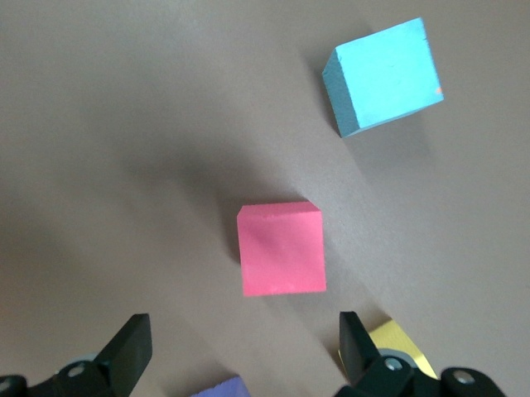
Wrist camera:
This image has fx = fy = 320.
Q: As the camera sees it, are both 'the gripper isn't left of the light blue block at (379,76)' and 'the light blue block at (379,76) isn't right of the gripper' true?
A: no
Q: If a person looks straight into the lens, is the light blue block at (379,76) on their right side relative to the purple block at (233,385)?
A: no
